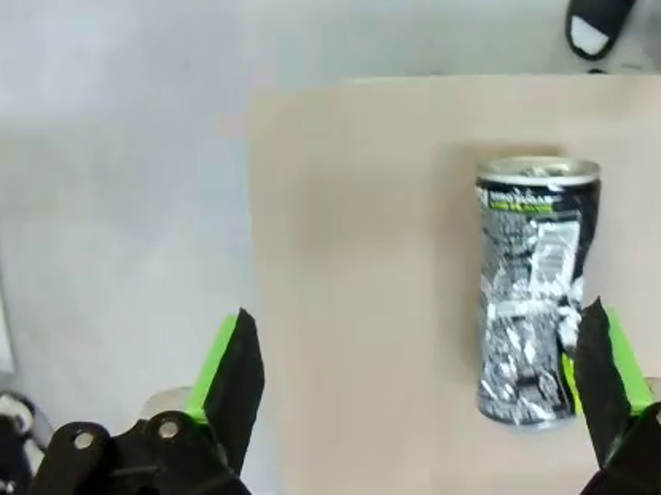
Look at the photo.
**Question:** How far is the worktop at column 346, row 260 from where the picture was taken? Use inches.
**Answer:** roughly 10 in

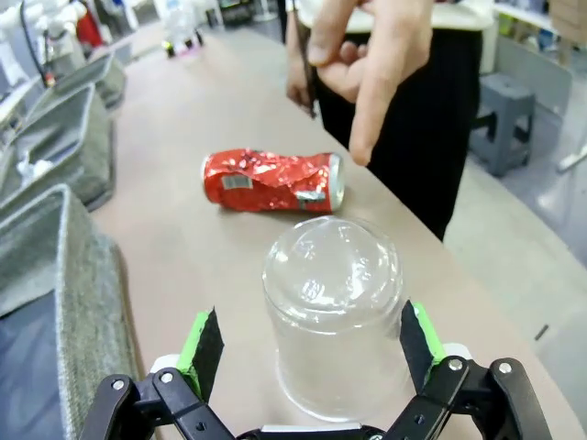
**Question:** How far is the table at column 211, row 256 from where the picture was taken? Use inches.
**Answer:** roughly 11 in

